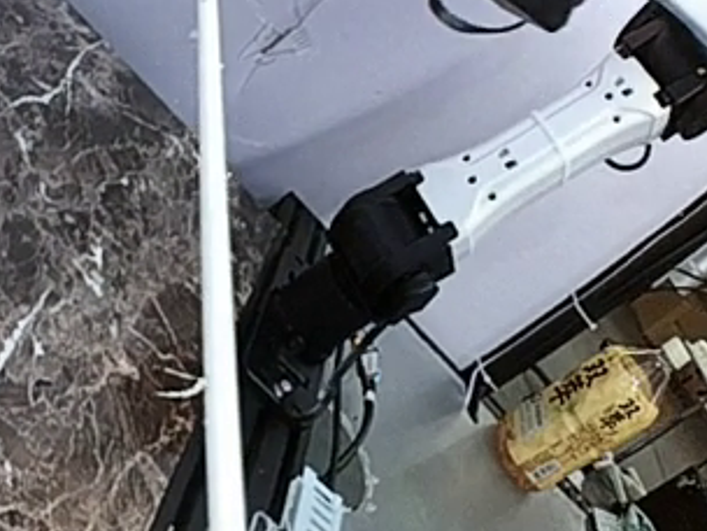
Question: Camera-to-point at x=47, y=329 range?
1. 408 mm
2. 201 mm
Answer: 1

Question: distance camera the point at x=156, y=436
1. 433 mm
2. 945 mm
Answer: 1

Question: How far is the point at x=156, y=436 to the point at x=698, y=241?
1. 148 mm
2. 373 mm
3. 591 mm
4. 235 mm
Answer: 3

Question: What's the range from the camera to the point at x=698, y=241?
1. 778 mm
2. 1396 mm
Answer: 1

